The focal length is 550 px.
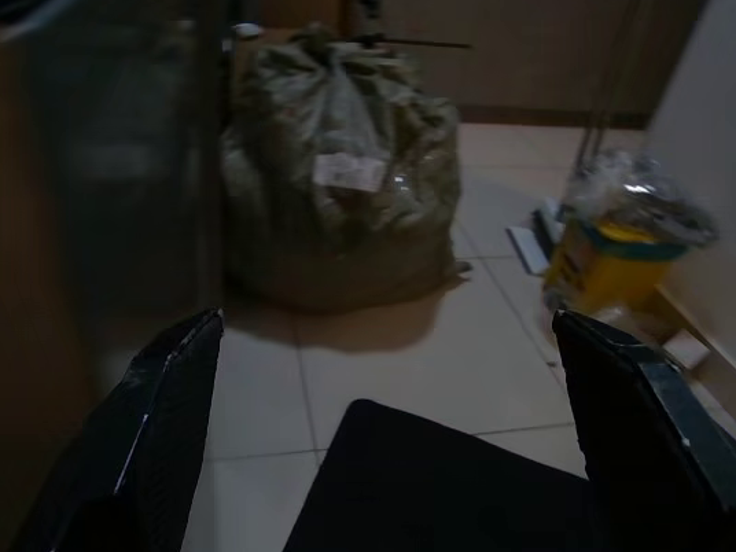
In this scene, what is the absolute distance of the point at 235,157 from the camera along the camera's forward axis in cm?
103.7

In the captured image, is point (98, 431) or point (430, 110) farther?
point (430, 110)

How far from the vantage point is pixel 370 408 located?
41.12 inches

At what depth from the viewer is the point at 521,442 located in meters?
1.053

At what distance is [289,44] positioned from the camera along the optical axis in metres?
1.135

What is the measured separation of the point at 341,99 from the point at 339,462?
0.685m

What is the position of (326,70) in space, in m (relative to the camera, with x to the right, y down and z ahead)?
(-0.085, -0.425, 1.132)

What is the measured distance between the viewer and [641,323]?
1.269 m

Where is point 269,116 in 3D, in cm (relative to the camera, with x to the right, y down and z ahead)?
(-18.2, -29.8, 101.7)

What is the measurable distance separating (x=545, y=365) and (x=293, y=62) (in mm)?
839

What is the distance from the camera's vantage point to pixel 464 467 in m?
0.986

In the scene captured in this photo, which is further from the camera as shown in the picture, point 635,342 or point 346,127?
point 346,127

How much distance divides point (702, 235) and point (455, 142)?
554mm

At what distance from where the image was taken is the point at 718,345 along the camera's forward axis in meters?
1.242

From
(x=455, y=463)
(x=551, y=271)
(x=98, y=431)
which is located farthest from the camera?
(x=551, y=271)

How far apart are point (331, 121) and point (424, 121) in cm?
20.3

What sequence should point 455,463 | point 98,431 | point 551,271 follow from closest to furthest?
point 98,431 < point 455,463 < point 551,271

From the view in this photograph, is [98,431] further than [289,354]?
No

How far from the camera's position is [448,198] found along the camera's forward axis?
1.143 meters

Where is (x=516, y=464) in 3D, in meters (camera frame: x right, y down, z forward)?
(0.269, 0.340, 1.009)

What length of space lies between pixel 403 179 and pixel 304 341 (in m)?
0.387

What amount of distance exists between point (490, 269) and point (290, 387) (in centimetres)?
66.4

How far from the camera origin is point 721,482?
0.221 ft
